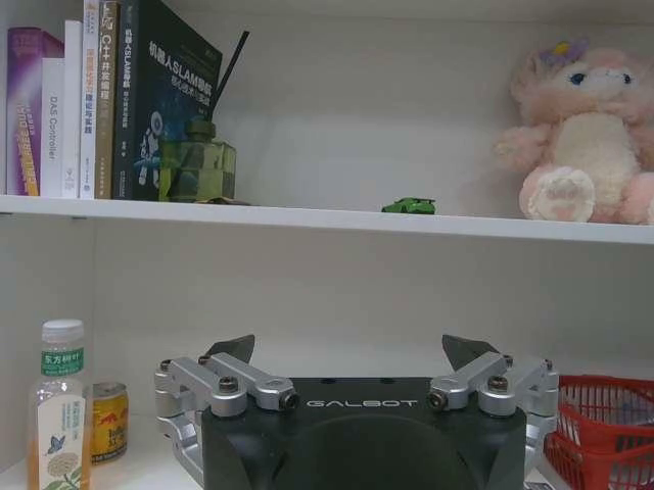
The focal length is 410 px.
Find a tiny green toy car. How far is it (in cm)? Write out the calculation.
Location: (407, 204)
Endpoints: (387, 205), (434, 205)
Span in pixels = 434 - 387 = 47 px
Physical span ≈ 5.9 cm
Distance from the camera = focal length * physical span / span in pixels = 410 * 5.9 / 47 = 51.5 cm
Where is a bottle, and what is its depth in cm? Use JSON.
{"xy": [59, 413], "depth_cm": 44.0}
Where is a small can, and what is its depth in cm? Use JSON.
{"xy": [109, 395], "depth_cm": 54.0}
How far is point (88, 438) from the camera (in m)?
0.47
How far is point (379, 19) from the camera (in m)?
0.63
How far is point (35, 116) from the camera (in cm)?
47.8
